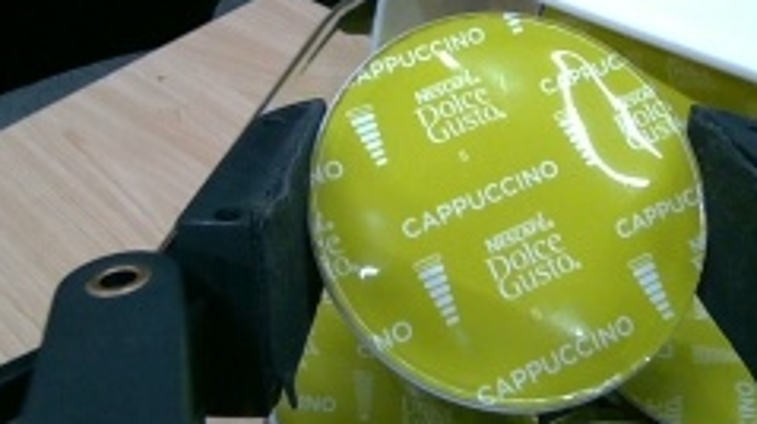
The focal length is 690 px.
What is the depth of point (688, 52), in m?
0.135
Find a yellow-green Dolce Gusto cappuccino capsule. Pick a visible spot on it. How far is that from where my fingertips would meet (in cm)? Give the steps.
Where the fingertips would meet: pixel (503, 172), depth ≈ 11.2 cm
Yellow-green Dolce Gusto cappuccino capsule: pixel (508, 232), depth ≈ 7.7 cm
Ahead = object depth - fingertip depth = 7.7 - 11.2 = -3.5 cm
Right of the fingertips ≈ -0.2 cm
Down from the fingertips ≈ 0.5 cm
Straight-line distance = sqrt(ahead^2 + right^2 + down^2) = sqrt((-3.5)^2 + (-0.2)^2 + 0.5^2) = 3.5 cm
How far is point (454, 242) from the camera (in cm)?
7.6
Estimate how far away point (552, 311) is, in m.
0.075
